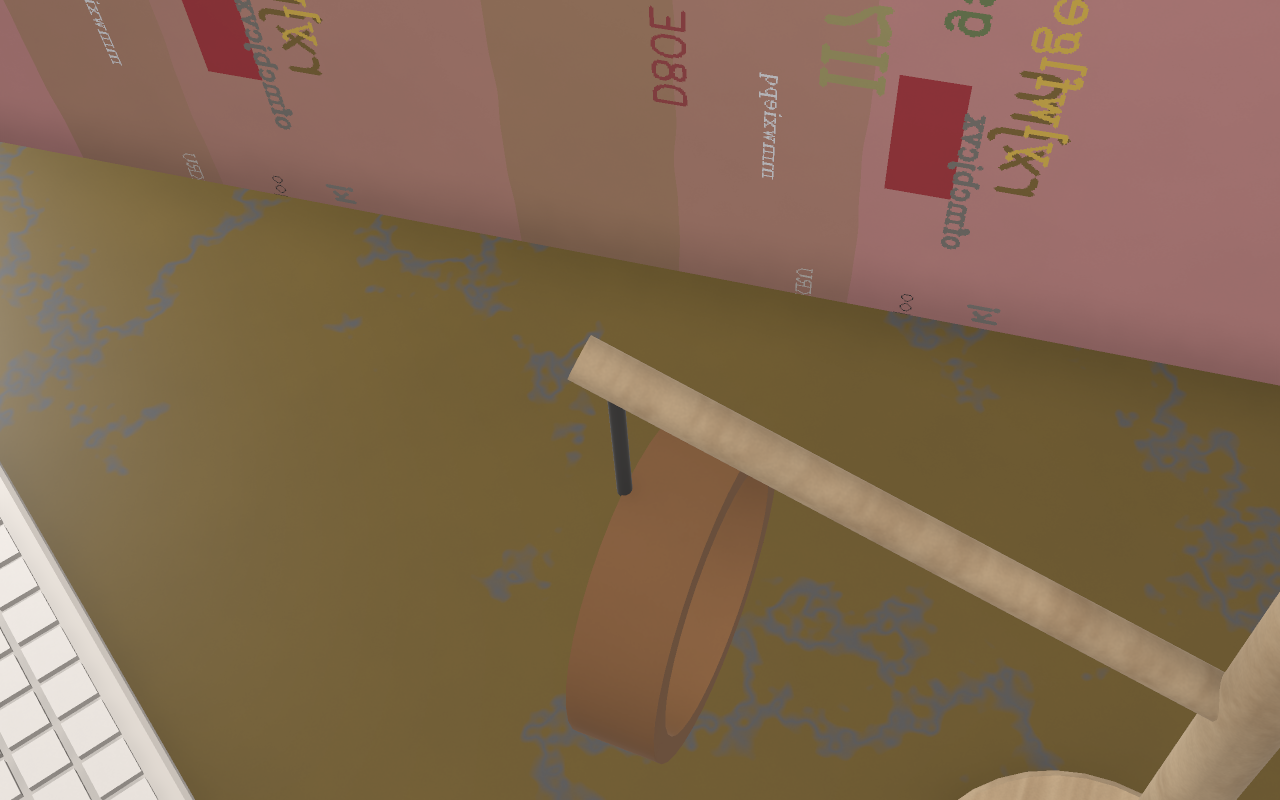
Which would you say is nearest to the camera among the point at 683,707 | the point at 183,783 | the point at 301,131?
the point at 683,707

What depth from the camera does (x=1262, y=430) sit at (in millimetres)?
587

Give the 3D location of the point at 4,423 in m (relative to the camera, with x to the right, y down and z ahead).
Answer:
(-0.279, 0.010, 0.618)

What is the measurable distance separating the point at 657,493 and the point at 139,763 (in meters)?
0.270

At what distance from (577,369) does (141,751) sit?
0.298 meters

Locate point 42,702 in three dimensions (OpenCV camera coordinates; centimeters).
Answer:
(-22.2, 11.2, 52.4)

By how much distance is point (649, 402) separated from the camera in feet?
0.994

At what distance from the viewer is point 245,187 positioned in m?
0.696

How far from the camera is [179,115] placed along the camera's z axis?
0.666m

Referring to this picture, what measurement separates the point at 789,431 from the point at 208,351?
10.38 inches

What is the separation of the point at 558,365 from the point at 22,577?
0.767ft

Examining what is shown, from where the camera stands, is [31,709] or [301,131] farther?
[301,131]

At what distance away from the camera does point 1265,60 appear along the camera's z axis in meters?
0.477

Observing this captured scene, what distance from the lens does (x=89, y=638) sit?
21.20 inches

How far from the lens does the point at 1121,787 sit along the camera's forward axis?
48.8cm

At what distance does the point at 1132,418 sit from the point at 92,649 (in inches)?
16.87

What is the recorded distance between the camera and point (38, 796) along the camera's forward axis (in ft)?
1.637

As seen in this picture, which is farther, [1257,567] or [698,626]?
[1257,567]

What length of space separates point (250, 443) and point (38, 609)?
4.30 inches

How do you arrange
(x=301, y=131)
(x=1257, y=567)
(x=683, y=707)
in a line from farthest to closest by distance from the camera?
(x=301, y=131)
(x=1257, y=567)
(x=683, y=707)

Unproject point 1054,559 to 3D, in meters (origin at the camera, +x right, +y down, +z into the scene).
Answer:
(0.164, 0.063, 0.556)

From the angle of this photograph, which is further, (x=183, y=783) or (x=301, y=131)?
(x=301, y=131)

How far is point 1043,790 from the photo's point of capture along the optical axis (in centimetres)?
48.8
